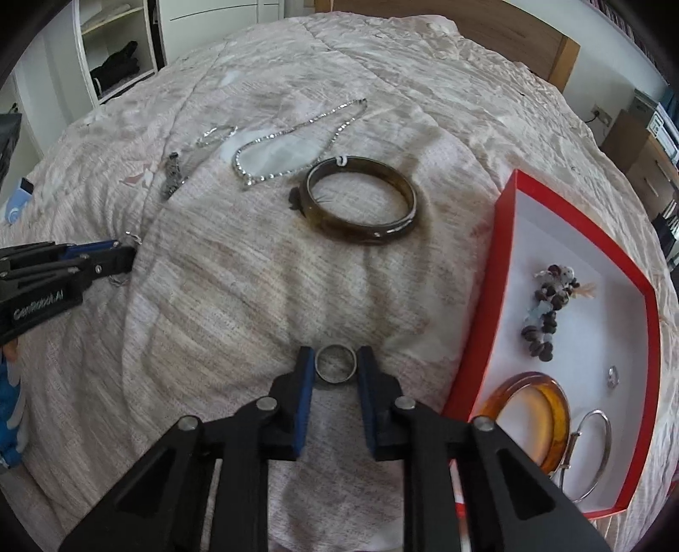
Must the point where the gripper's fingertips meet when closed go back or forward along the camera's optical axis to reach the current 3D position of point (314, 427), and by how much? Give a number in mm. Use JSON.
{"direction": "back", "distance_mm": 33}

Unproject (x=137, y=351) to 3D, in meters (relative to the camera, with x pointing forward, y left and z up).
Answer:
(0.105, 0.105, -0.035)

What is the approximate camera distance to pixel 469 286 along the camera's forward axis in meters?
0.126

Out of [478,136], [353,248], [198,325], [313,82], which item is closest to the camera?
[198,325]

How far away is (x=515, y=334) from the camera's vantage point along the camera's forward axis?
12.3 cm

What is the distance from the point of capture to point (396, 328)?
11.6 cm

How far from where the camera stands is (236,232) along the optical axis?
137 mm

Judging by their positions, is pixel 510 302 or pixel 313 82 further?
pixel 313 82

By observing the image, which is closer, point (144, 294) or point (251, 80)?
point (144, 294)

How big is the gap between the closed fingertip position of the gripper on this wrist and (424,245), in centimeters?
7.6

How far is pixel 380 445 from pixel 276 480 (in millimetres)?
55

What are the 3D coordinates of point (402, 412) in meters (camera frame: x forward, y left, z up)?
(0.073, -0.021, -0.039)

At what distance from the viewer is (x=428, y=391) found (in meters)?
0.102

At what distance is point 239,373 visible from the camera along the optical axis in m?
0.105

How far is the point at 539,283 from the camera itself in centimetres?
14.0

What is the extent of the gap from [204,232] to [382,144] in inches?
5.92

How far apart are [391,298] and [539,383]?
101 mm

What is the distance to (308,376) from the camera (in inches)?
3.71

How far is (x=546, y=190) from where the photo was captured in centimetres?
13.5

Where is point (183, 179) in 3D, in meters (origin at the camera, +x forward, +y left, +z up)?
(0.161, 0.115, 0.081)

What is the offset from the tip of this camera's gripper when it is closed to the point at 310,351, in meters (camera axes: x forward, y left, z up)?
(-0.023, 0.012, 0.009)

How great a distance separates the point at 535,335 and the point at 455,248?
0.074 metres

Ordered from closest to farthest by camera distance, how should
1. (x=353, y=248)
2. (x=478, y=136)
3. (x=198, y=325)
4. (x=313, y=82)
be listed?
(x=198, y=325) → (x=353, y=248) → (x=478, y=136) → (x=313, y=82)

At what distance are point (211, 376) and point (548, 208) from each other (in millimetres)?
244

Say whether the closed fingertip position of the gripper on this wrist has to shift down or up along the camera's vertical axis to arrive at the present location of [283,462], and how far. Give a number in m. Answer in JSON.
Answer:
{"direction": "down", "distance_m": 0.036}

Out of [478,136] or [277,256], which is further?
[478,136]

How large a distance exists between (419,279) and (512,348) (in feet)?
0.227
